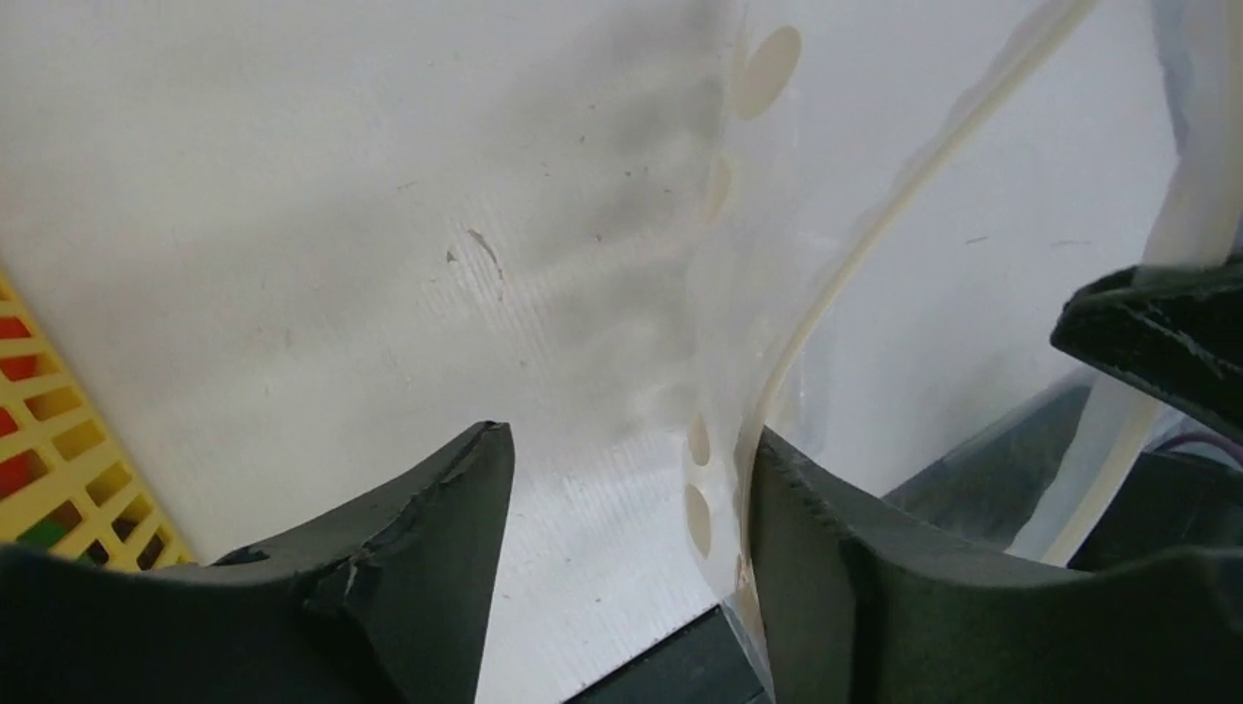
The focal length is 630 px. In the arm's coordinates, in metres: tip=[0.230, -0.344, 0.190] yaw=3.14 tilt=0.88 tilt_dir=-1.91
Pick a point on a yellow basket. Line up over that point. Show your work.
Yellow basket: pixel (84, 512)
Where the gripper would land: (494, 384)
Gap right in the picture ~ -0.140 m
Gap up in the picture ~ -0.030 m
Picture right, in the arm's axes = (cos(yaw), sin(yaw)) = (cos(3.14), sin(3.14)) = (-1.000, 0.002)
Picture up, in the arm's axes = (-sin(yaw), cos(yaw)) = (-0.002, -1.000)
Move = gap right * picture right + gap up * picture up = -0.140 * (-1.000, 0.002) + (-0.030) * (-0.002, -1.000) = (0.140, 0.030) m
Goal = tip + move = (0.230, -0.344) + (0.140, 0.030) = (0.370, -0.314) m
Length of the move = sqrt(0.140**2 + 0.030**2) = 0.143 m
Lined up already (within 0.02 m)? 0.143 >= 0.02, so no
